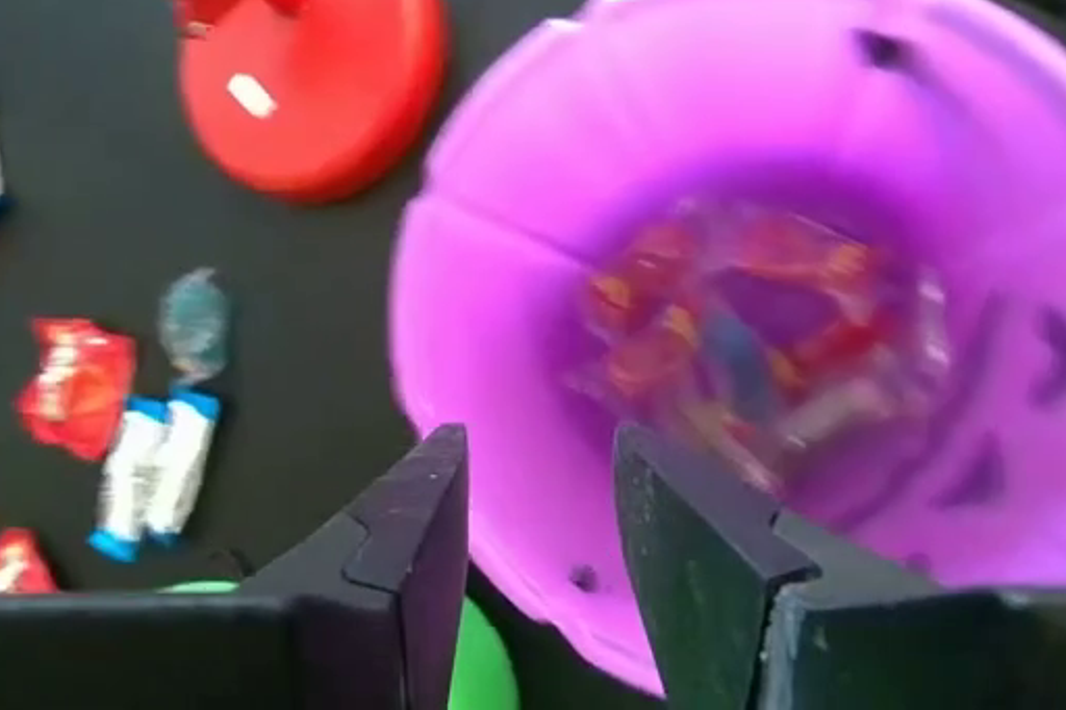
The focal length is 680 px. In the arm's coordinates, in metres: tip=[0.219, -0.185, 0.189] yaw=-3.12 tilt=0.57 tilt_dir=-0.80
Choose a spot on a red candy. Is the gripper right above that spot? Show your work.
Red candy: pixel (71, 398)
Where the gripper would land: (688, 403)
Error right in the picture ≈ -0.368 m
Error up in the picture ≈ -0.008 m
Picture right, in the arm's axes = (cos(yaw), sin(yaw)) = (cos(-3.12), sin(-3.12)) = (-1.000, -0.022)
Picture up, in the arm's axes = (-sin(yaw), cos(yaw)) = (0.022, -1.000)
Move = error right × picture right + error up × picture up = -0.368 × (-1.000, -0.022) + (-0.008) × (0.022, -1.000) = (0.368, 0.016) m
Goal = tip + move = (0.219, -0.185) + (0.368, 0.016) = (0.587, -0.169) m
Distance to move = √(0.368² + 0.016²) = 0.368 m
Lined up (within 0.02 m)? 0.368 ≥ 0.02, so no
